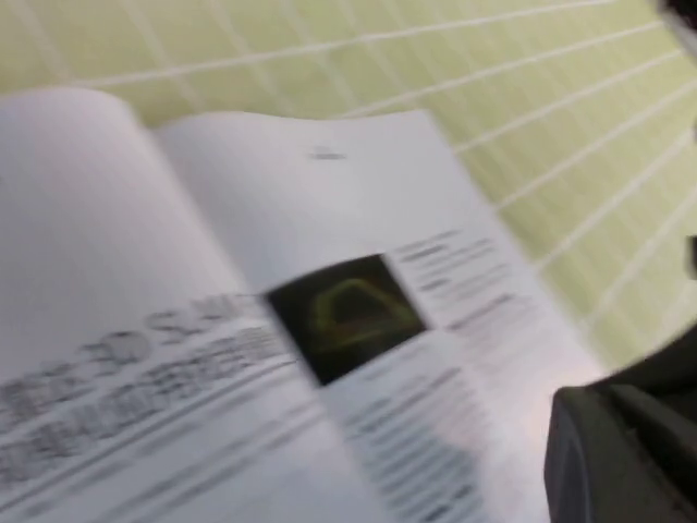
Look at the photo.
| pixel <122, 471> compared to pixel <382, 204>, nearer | pixel <122, 471> |
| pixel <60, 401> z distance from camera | 19.0 centimeters |
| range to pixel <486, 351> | 30.6 centimeters |
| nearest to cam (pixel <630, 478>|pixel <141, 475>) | pixel <630, 478> |
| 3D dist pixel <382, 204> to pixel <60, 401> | 17.7 centimeters |
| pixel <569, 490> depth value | 10.0 centimeters |
